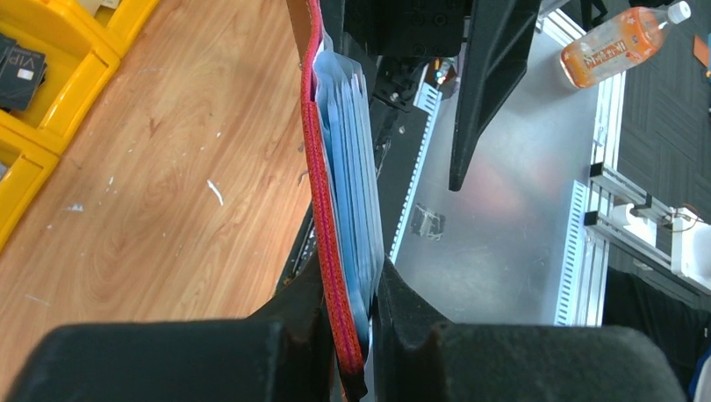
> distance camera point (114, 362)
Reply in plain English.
Point (114, 362) appears at a camera distance of 3.2 cm.
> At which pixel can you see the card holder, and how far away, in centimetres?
(326, 256), 8.1 cm
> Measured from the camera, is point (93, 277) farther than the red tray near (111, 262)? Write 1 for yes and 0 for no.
No red tray in view, so I can't say.
